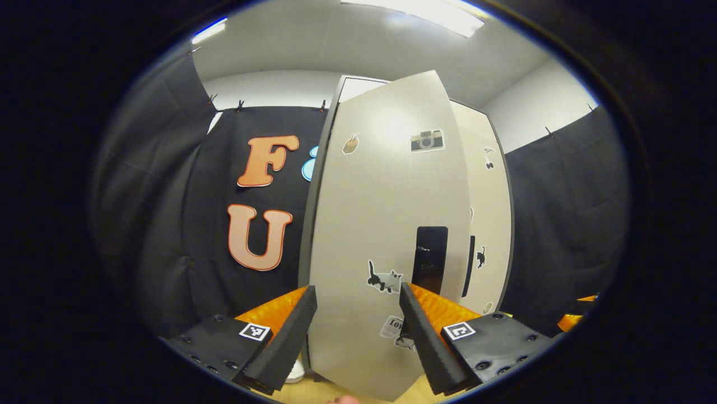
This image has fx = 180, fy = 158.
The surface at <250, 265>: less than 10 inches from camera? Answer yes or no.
No

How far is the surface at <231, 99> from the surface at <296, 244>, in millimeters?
1310 millimeters

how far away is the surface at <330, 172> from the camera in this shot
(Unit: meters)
0.335 meters

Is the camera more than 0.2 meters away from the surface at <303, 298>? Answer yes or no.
No

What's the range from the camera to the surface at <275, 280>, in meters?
0.687 meters

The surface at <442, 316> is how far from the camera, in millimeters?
82 millimeters

